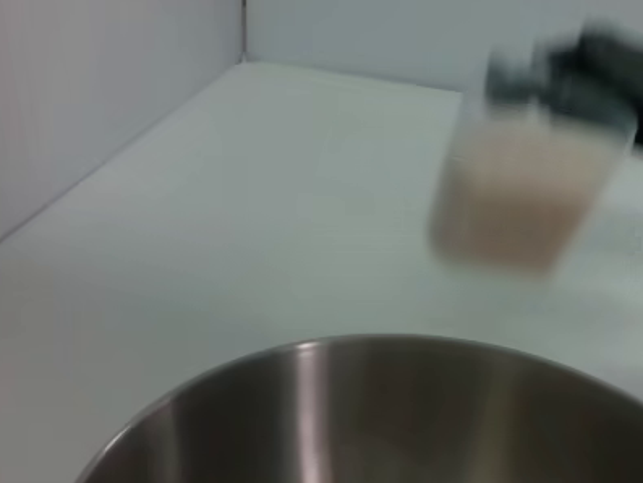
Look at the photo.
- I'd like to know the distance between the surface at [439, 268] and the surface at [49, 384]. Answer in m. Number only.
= 0.235
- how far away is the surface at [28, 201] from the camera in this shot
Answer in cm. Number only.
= 61.4
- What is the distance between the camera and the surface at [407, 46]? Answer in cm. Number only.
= 82.5
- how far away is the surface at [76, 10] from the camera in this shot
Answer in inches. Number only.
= 24.5
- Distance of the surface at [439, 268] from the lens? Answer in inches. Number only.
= 23.0
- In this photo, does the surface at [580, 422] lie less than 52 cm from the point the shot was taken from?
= yes
